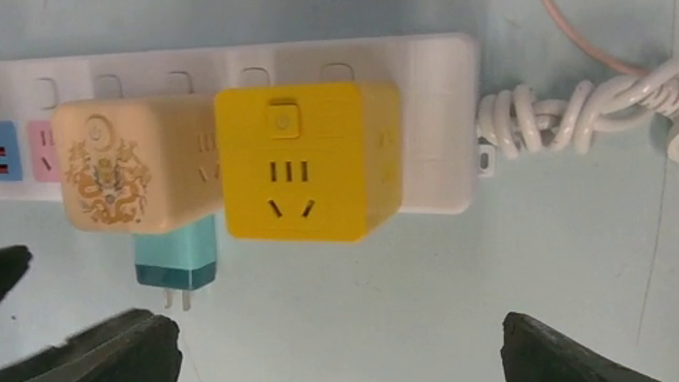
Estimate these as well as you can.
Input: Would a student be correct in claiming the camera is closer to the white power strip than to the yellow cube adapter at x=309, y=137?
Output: no
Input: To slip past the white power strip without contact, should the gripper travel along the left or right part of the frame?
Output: right
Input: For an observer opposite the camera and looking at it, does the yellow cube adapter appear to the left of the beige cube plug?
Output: yes
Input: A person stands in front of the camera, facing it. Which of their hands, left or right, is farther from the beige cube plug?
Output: left
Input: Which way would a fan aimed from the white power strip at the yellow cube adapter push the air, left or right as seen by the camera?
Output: right
